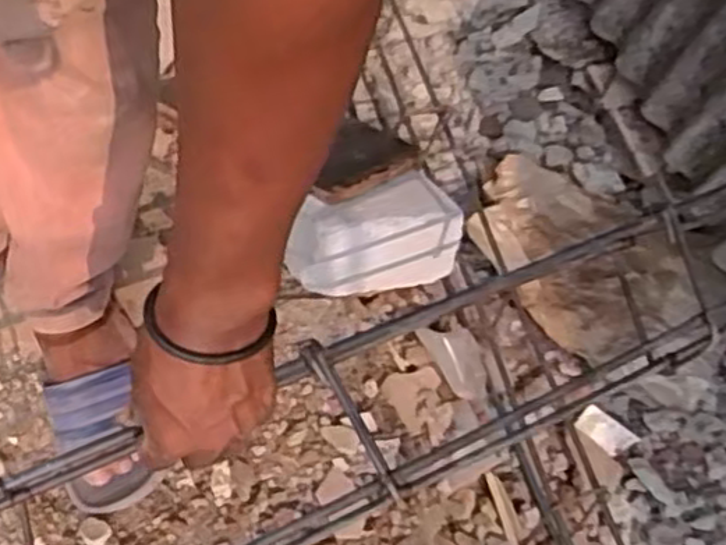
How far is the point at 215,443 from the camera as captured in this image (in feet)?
1.53

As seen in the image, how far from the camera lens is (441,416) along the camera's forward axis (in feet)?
3.58

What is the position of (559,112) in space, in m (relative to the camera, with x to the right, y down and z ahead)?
(0.298, -0.248, 1.447)

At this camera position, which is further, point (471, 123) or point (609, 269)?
point (471, 123)

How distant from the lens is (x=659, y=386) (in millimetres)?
1243

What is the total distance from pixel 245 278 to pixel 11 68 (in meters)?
0.28

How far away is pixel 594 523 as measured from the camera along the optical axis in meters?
1.16

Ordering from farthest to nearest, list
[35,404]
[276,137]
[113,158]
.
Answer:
[35,404], [113,158], [276,137]

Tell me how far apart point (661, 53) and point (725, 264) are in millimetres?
290

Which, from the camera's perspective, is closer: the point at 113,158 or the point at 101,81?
the point at 101,81

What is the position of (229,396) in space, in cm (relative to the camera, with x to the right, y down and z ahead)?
(-7.2, 6.7, 46.1)

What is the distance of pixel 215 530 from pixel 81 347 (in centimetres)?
20.9

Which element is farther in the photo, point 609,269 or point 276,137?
point 609,269

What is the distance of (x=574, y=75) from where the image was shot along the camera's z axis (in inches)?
56.60

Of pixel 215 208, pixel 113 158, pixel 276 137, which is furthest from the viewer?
pixel 113 158

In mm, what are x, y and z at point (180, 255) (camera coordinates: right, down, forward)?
(-89, -8, 417)

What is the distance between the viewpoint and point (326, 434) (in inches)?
36.64

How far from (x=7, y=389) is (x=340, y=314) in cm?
40.6

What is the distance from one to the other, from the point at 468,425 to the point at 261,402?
25.91 inches

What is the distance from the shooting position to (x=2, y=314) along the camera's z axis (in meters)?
0.84

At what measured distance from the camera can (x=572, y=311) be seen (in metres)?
1.28

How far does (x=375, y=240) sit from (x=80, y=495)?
43.5 cm

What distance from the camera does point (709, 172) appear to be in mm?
1213
